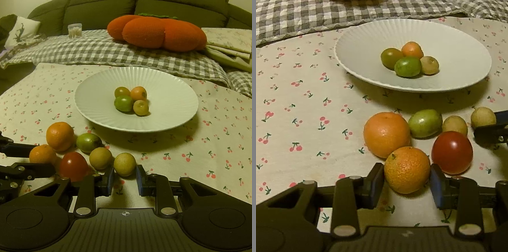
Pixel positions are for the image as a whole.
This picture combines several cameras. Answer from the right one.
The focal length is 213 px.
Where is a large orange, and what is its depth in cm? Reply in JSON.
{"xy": [386, 134], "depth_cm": 17.3}
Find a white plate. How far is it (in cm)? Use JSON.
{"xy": [358, 46], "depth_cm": 28.8}
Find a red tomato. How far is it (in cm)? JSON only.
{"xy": [452, 152], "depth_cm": 16.9}
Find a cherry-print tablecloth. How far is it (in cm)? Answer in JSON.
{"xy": [267, 109], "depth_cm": 22.3}
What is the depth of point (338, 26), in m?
0.378
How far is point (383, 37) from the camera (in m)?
0.324
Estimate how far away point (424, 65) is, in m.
0.275
